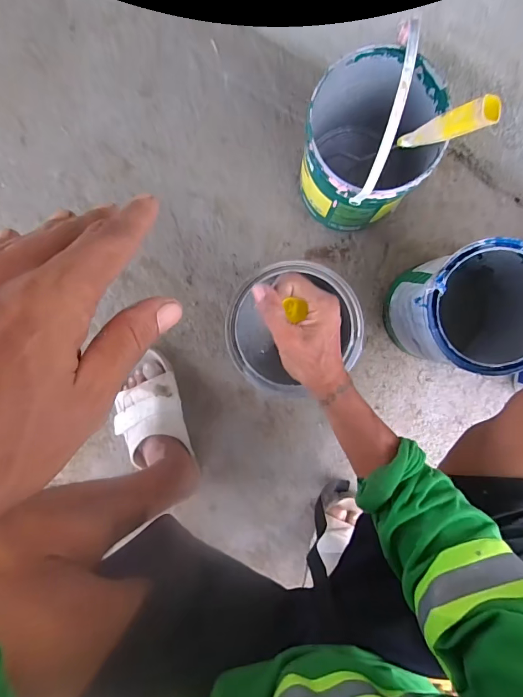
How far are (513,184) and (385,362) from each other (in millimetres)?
351

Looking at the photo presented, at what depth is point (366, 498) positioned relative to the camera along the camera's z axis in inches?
14.26

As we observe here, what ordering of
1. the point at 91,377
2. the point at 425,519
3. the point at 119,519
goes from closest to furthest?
the point at 91,377
the point at 425,519
the point at 119,519

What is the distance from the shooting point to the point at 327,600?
43.4 cm

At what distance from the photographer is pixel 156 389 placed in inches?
25.27

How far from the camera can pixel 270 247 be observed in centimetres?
68.4

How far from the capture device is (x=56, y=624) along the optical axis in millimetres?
281

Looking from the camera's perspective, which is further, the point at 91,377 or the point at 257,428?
the point at 257,428

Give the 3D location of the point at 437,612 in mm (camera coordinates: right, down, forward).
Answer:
(137, 206, 309)

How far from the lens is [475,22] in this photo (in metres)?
0.44

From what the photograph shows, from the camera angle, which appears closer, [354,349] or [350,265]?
[354,349]

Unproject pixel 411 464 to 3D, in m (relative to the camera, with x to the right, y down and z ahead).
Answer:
(0.134, 0.103, 0.352)

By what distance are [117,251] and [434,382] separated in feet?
2.10

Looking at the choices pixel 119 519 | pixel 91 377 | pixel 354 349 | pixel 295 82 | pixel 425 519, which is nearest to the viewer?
pixel 91 377

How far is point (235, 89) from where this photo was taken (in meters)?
0.68

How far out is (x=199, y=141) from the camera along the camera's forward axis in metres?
0.68

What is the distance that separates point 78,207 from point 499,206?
72.4cm

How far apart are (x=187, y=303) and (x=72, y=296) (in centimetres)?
54.7

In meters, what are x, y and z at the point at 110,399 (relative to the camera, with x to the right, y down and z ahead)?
(-0.060, 0.020, 0.157)

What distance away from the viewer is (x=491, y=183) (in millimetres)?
667

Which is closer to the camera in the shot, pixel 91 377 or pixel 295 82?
pixel 91 377

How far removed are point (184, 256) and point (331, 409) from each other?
1.380ft

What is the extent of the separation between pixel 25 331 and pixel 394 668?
17.40 inches
